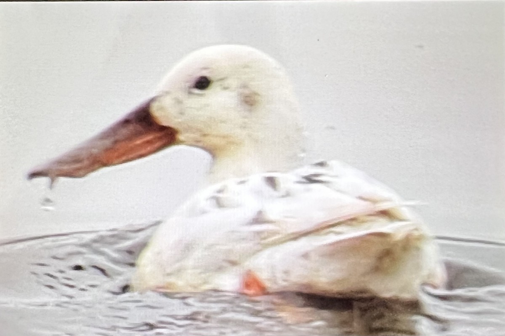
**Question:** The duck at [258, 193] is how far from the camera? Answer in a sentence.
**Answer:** The camera sees the duck at [258, 193] at a depth of 40.7 cm.

